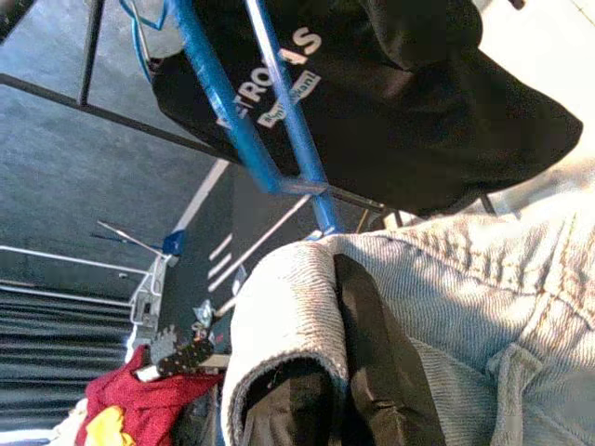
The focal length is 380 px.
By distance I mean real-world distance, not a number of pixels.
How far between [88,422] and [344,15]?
146.4 cm

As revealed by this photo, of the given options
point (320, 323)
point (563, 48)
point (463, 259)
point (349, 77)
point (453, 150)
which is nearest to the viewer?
point (320, 323)

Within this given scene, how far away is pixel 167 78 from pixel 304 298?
60.4 centimetres

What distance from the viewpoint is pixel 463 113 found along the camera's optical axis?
0.601 metres

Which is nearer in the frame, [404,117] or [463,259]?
[463,259]

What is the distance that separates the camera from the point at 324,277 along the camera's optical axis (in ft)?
0.257

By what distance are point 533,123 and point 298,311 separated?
0.715 metres

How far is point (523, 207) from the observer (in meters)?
0.855

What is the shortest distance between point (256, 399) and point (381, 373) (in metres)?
0.021

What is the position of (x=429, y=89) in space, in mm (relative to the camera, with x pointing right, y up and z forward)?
(185, 194, 545)

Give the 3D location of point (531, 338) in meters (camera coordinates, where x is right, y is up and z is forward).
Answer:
(0.064, -0.032, 0.104)

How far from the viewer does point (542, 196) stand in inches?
33.02

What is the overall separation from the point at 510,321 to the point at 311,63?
1.629ft

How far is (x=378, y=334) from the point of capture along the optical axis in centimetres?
6.7

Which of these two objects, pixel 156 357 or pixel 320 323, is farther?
pixel 156 357

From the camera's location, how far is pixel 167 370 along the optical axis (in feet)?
3.560

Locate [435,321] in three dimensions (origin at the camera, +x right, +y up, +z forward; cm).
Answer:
(3.4, -2.5, 9.7)

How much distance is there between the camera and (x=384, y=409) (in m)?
0.058

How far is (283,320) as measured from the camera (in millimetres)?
72

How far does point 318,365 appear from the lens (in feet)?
0.213

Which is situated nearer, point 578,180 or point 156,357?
point 578,180

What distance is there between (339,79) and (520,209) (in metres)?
0.570

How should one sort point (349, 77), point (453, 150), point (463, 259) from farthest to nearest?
point (453, 150) → point (349, 77) → point (463, 259)
